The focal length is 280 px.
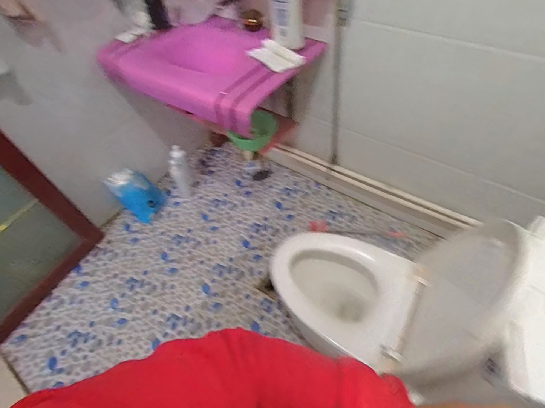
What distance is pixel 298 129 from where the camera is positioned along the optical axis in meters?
1.41

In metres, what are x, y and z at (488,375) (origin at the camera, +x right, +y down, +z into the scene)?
(0.365, 0.289, 0.480)

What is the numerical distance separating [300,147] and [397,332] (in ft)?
3.14

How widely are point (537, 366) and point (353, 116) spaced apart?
110.5 cm

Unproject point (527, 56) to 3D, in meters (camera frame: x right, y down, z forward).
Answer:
(0.850, -0.491, 0.947)

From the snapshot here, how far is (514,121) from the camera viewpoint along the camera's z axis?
1063 millimetres

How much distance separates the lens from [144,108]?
4.847 ft

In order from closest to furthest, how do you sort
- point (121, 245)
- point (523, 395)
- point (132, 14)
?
point (523, 395) → point (132, 14) → point (121, 245)

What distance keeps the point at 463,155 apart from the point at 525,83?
1.063ft

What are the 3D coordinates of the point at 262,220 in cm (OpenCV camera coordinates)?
(-5.5, 9.3, 157.7)

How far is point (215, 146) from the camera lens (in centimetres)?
195.6

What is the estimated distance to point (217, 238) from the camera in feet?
5.05

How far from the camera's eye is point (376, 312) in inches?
34.11

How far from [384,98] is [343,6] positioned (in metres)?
0.41

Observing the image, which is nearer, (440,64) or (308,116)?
(440,64)

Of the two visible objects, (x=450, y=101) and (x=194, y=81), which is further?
(x=194, y=81)

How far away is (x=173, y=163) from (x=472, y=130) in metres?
1.40

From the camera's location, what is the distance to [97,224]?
1574mm

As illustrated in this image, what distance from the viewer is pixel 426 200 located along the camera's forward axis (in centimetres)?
140.0

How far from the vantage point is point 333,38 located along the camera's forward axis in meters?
1.10

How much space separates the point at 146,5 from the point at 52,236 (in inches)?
44.65

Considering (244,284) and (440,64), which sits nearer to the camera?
(440,64)

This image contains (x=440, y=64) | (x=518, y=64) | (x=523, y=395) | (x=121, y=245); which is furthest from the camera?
(x=121, y=245)
